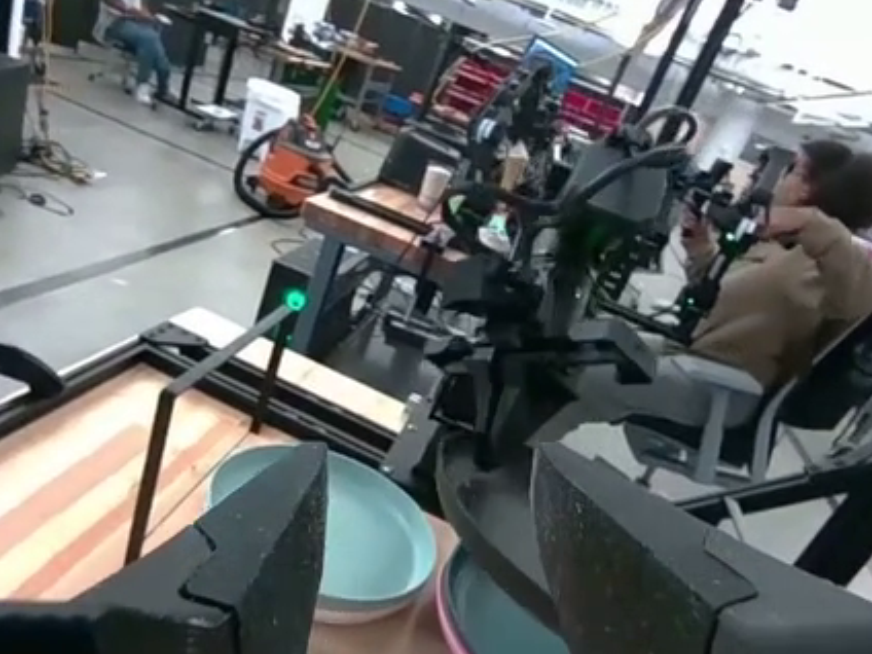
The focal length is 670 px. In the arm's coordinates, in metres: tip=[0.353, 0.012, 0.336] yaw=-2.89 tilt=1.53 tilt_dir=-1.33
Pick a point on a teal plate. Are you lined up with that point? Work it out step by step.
Teal plate: at (381, 554)
Spot straight below the gripper: below the picture
Offset right in the picture ≈ 0.084 m
Offset up in the picture ≈ 0.341 m
Picture right, in the arm's axes = (cos(yaw), sin(yaw)) = (cos(-2.89), sin(-2.89)) = (-0.969, -0.249)
Picture up, in the arm's axes = (-sin(yaw), cos(yaw)) = (0.249, -0.969)
Move = offset right × picture right + offset up × picture up = 0.084 × (-0.969, -0.249) + 0.341 × (0.249, -0.969) = (0.004, -0.351) m
Target = tip + move = (0.353, 0.012) + (0.004, -0.351) = (0.357, -0.339) m
Distance to move = √(0.004² + (-0.351)²) = 0.351 m
Lined up (within 0.02 m)? 0.351 ≥ 0.02, so no
